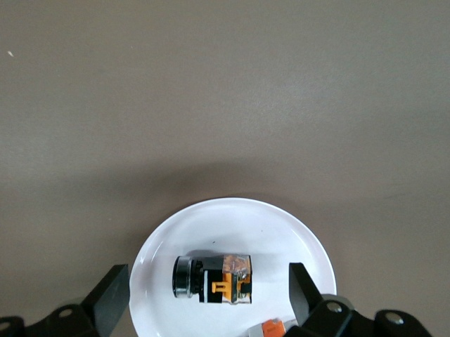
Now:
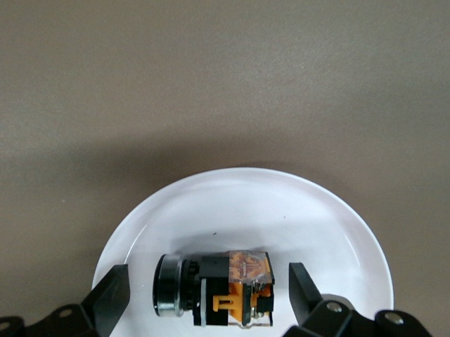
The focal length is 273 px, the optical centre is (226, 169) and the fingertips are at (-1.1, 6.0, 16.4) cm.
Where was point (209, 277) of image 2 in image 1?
[209, 269]
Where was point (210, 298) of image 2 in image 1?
[210, 283]
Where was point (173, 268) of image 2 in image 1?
[185, 265]
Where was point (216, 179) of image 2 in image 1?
[216, 204]
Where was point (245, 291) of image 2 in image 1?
[233, 279]
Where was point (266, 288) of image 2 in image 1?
[247, 277]
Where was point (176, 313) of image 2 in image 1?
[188, 295]
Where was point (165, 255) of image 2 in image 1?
[180, 257]
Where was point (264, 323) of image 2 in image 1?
[246, 301]
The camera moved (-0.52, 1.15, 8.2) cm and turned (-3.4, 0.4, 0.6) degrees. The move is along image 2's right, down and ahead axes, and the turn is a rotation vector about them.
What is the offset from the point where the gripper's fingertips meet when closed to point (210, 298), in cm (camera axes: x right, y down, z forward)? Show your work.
In image 1: (210, 283)
Lens distortion: small
Without the rotation = (210, 283) rotated by (3.4, -0.4, -0.6) degrees = (210, 265)
Disparity in y = 265 - 298 = -33 px
Pixels from centre = 265 - 169 = 96 px
Depth = (focal length * move down - pixels from centre * move ahead) / disparity = (273 * 1.15 - 96 * 8.2) / (-33) = (313.95 - 787.2) / (-33) = -473.25 / (-33) = 14.3 cm
Right of the camera = (x - centre x) * depth / focal length = (210 - 226) * 14.3 / 273 = -0.8 cm
Down from the camera = (y - centre y) * depth / focal length = (298 - 169) * 14.3 / 273 = 6.8 cm
From the fingertips = (right, down, depth) - fingertips = (-0.8, 6.8, 14.3) - (-1.1, 6.0, 16.4) = (0.3, 0.8, -2.1) cm
Would the fingertips close on that exact spot? yes
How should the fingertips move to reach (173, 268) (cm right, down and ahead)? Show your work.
In image 1: (185, 265)
Lens distortion: small
Without the rotation = (185, 265) rotated by (3.4, -0.4, -0.6) degrees = (185, 248)
Disparity in y = 248 - 268 = -20 px
Pixels from centre = 248 - 169 = 79 px
Depth = (focal length * move down - pixels from centre * move ahead) / disparity = (273 * 1.15 - 79 * 8.2) / (-20) = (313.95 - 647.8) / (-20) = -333.85 / (-20) = 16.7 cm
Right of the camera = (x - centre x) * depth / focal length = (173 - 226) * 16.7 / 273 = -3.2 cm
Down from the camera = (y - centre y) * depth / focal length = (268 - 169) * 16.7 / 273 = 6.1 cm
From the fingertips = (right, down, depth) - fingertips = (-3.2, 6.1, 16.7) - (-1.1, 6.0, 16.4) = (-2.1, 0.1, 0.3) cm
Would the fingertips close on that exact spot? maybe
